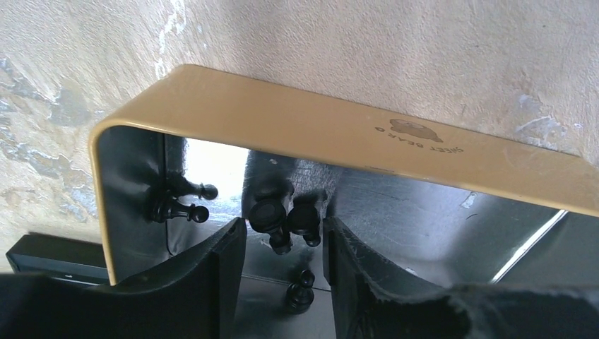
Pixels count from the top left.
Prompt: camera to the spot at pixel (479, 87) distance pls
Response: 11.6 centimeters from the camera.

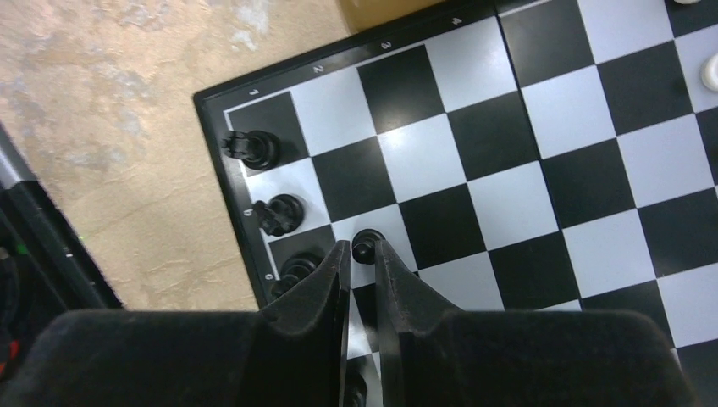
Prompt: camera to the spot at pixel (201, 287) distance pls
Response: 19.4 centimeters from the camera.

